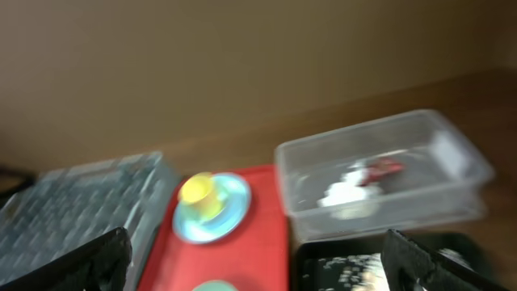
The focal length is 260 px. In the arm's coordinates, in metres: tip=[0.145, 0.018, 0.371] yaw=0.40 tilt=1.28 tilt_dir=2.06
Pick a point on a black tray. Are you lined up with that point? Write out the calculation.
Black tray: at (365, 246)
Going straight down, the gripper lands: below the picture
Gap right in the picture: about 0.083 m
Gap up in the picture: about 0.167 m
Picture right, in the arm's axes = (cos(yaw), sin(yaw)) = (cos(0.40), sin(0.40)) = (0.921, 0.389)
Picture up, in the arm's axes = (-sin(yaw), cos(yaw)) = (-0.389, 0.921)
Move = gap right * picture right + gap up * picture up = 0.083 * (0.921, 0.389) + 0.167 * (-0.389, 0.921) = (0.011, 0.186) m
Goal = tip + move = (0.145, 0.018) + (0.011, 0.186) = (0.156, 0.204) m
Length of the move = sqrt(0.011^2 + 0.186^2) = 0.186 m
Lined up (within 0.02 m)? 0.186 >= 0.02, so no
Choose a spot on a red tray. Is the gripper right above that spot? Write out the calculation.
Red tray: at (245, 259)
Going straight down, the gripper lands: below the picture
Gap right in the picture: about -0.136 m
Gap up in the picture: about 0.179 m
Picture right, in the arm's axes = (cos(yaw), sin(yaw)) = (cos(0.40), sin(0.40)) = (0.921, 0.389)
Picture up, in the arm's axes = (-sin(yaw), cos(yaw)) = (-0.389, 0.921)
Move = gap right * picture right + gap up * picture up = -0.136 * (0.921, 0.389) + 0.179 * (-0.389, 0.921) = (-0.195, 0.112) m
Goal = tip + move = (0.145, 0.018) + (-0.195, 0.112) = (-0.050, 0.130) m
Length of the move = sqrt((-0.195)^2 + 0.112^2) = 0.225 m
Lined up (within 0.02 m)? 0.225 >= 0.02, so no
